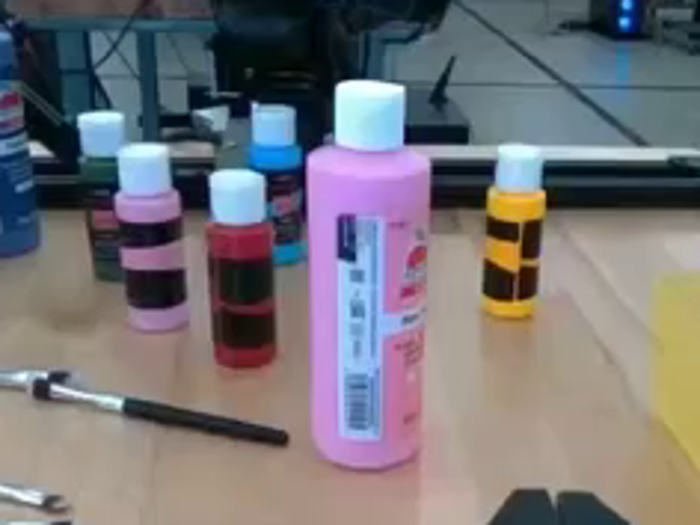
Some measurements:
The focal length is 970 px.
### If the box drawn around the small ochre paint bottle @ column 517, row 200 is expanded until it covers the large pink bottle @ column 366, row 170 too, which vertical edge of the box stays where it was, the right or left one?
Right

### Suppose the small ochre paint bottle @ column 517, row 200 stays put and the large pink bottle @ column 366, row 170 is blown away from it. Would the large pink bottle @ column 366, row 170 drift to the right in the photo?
No

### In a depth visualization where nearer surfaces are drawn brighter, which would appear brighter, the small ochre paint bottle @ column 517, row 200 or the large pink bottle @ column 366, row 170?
The large pink bottle

